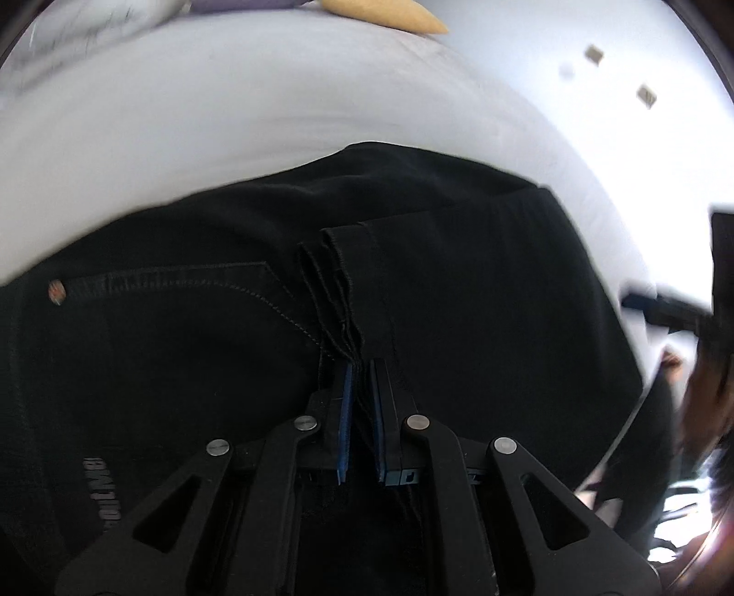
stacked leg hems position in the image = (344, 274)
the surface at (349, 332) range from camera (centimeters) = 13.7
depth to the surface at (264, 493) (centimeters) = 5.1
